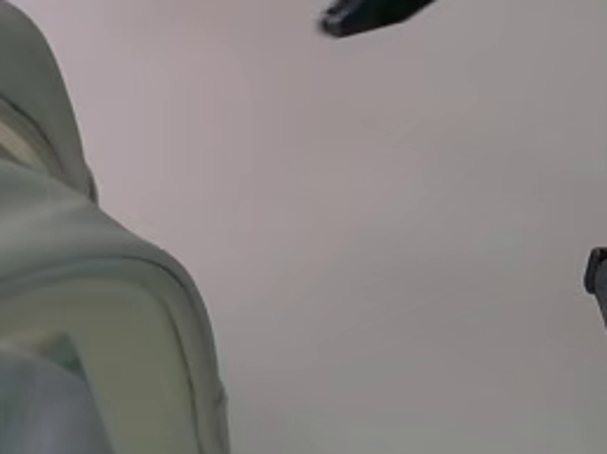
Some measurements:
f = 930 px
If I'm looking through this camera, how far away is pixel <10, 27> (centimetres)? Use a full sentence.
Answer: Seen from the camera, pixel <10, 27> lies at a depth of 19.7 centimetres.
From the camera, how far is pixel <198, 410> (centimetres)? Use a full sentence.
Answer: Pixel <198, 410> appears at a camera distance of 18.9 centimetres.
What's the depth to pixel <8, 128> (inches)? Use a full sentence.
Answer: Pixel <8, 128> lies at roughly 7.5 inches from the camera.
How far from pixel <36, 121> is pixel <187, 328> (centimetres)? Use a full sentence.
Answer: The distance from pixel <187, 328> to pixel <36, 121> is 6.2 centimetres.
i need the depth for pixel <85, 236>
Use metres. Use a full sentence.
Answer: The distance from the camera to pixel <85, 236> is 0.156 metres.
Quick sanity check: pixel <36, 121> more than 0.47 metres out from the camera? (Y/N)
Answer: N
